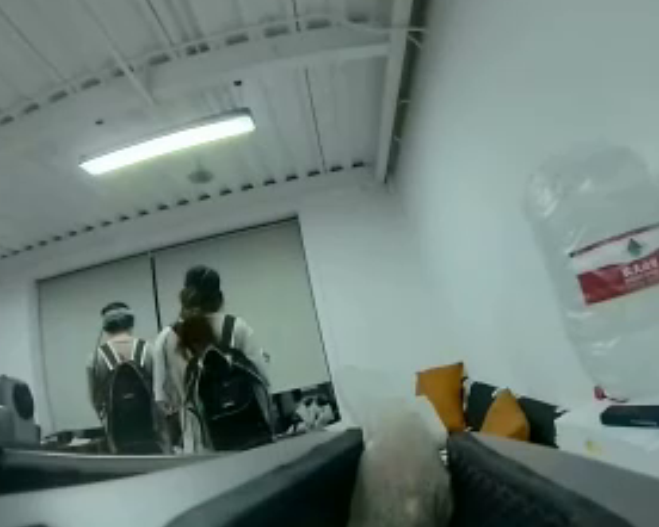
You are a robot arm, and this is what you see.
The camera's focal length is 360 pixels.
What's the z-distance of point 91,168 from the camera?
2.18 metres
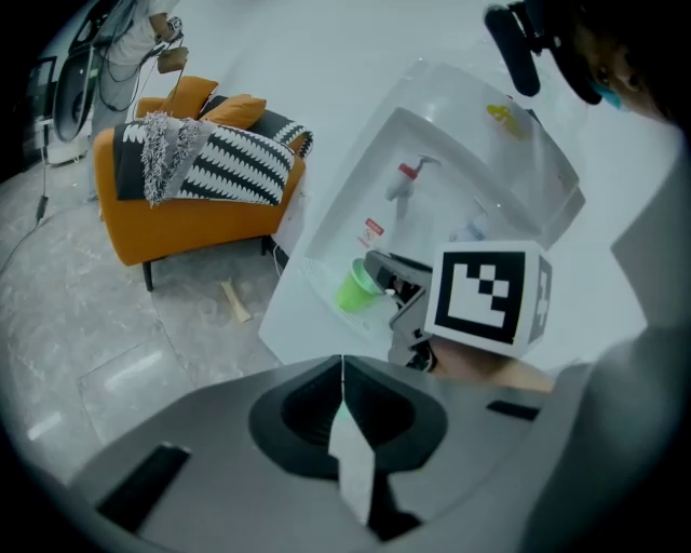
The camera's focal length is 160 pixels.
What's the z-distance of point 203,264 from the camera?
0.60 metres
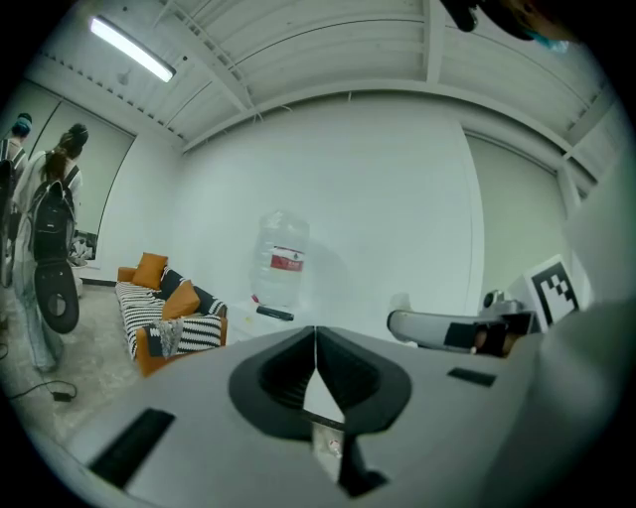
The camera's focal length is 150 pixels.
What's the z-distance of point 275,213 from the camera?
0.70 metres
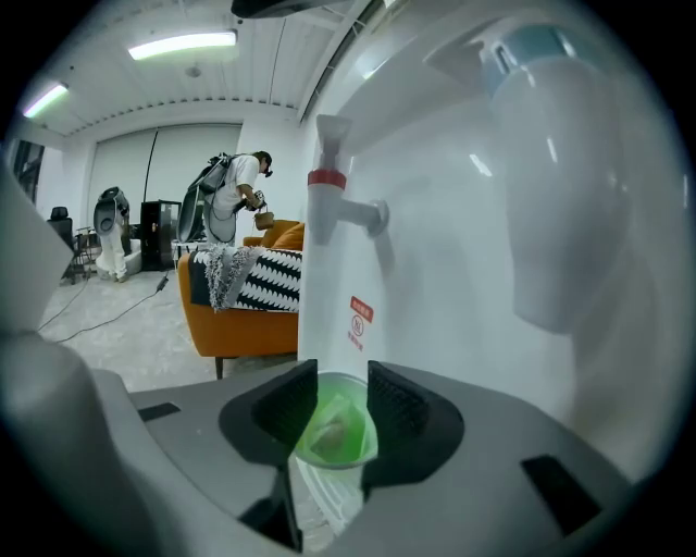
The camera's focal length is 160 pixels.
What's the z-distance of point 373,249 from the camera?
0.12 metres
